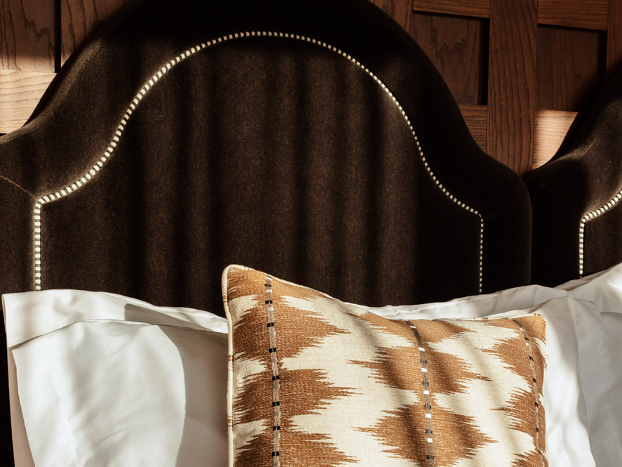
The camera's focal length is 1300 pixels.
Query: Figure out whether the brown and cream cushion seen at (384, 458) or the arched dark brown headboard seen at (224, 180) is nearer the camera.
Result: brown and cream cushion
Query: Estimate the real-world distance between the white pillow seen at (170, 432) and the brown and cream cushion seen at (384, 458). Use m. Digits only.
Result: 0.32
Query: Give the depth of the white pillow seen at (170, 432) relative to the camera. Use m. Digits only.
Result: 1.70
